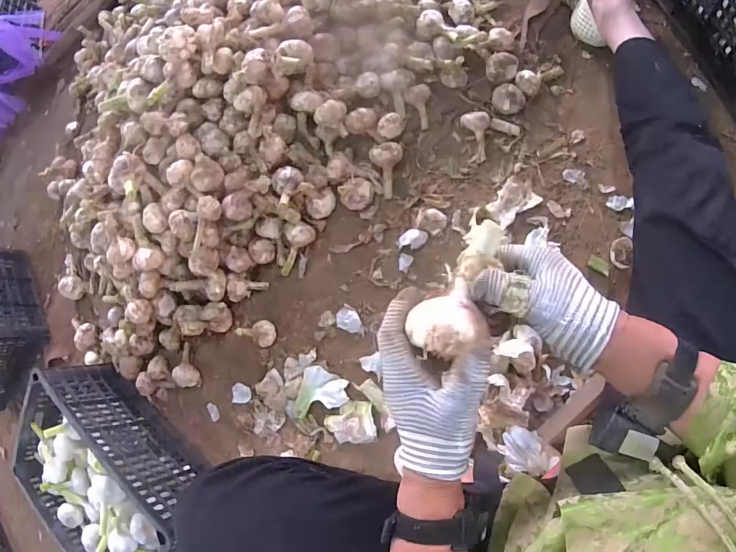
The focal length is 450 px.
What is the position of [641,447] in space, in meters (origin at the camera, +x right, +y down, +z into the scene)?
(0.202, 0.122, 0.266)

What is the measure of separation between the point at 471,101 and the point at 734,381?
585mm

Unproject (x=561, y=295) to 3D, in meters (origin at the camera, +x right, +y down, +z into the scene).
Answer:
(0.136, 0.011, 0.293)

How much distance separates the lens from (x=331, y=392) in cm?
68.5

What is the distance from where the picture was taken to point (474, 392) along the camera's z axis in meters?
0.291

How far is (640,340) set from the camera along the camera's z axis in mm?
267

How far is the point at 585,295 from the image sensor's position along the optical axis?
0.291 metres

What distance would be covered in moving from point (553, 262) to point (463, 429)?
0.140 metres

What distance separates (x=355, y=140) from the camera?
2.403 feet

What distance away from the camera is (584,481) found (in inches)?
12.25

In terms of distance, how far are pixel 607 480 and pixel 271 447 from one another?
1.907ft

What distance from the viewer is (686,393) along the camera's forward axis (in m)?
0.244

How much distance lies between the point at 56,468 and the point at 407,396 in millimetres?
779

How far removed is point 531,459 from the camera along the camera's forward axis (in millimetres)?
563

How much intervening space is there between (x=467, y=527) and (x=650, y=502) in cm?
15.0

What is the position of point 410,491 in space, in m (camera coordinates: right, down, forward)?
(0.033, 0.171, 0.323)

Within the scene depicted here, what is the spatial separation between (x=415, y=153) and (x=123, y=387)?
732 mm

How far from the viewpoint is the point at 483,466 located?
18.72 inches
